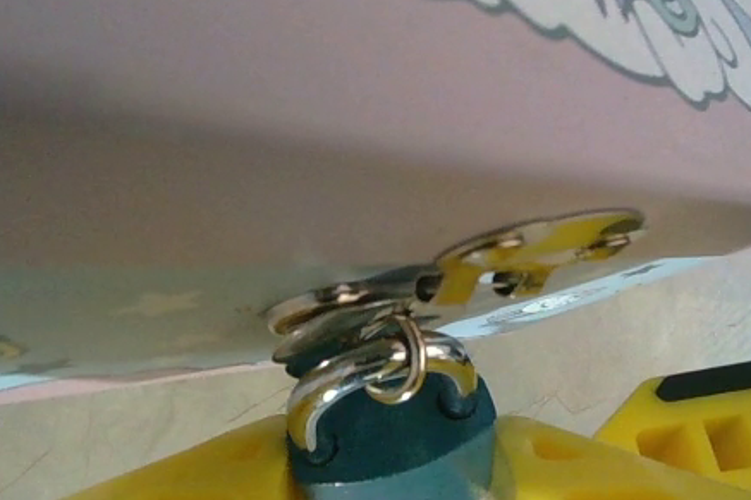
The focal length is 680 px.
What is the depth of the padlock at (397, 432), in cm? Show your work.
Physical size: about 2.5 cm
Edge pixels: (299, 484), (485, 387)
Apparent size = sqrt((485 - 299)^2 + (484 - 387)^2) = 210 px
Distance = focal length * physical size / apparent size = 680 * 2.5 / 210 = 8.1 cm
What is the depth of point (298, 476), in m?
0.079
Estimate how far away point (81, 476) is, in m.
0.132
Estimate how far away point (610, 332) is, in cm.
27.3
